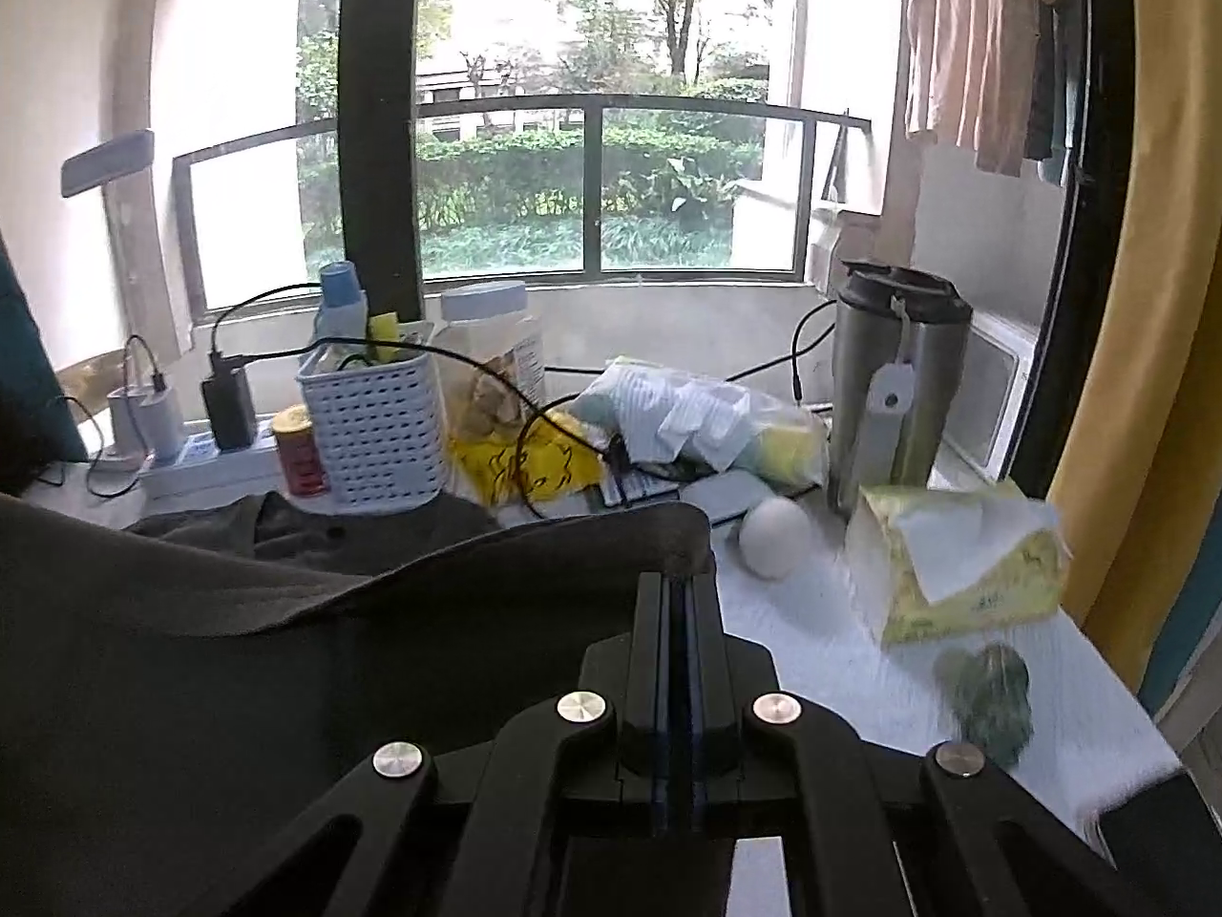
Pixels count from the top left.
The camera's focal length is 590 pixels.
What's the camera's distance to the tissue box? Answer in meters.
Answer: 0.260
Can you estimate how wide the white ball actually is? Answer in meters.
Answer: 0.047
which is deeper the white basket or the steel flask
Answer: white basket
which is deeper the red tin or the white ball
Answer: red tin
